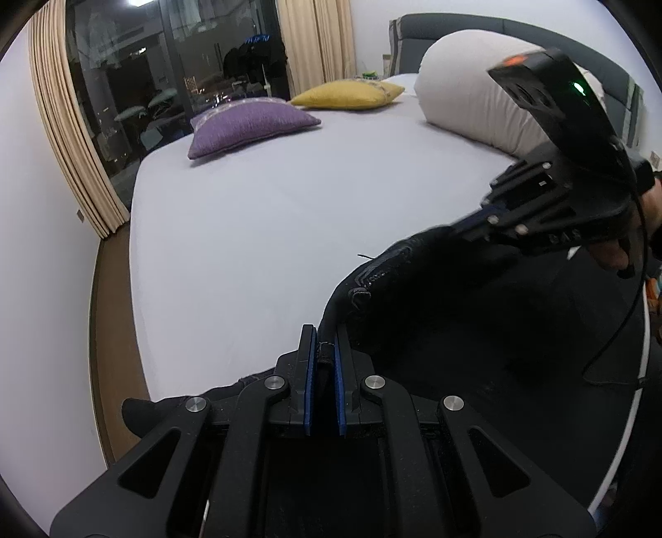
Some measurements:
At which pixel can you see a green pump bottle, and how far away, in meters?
not in frame
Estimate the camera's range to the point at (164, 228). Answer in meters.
0.466
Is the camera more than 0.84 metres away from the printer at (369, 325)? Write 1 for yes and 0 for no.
no printer visible
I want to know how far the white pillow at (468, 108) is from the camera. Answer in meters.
0.597
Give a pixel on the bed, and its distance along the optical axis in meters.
(248, 232), 0.413 metres
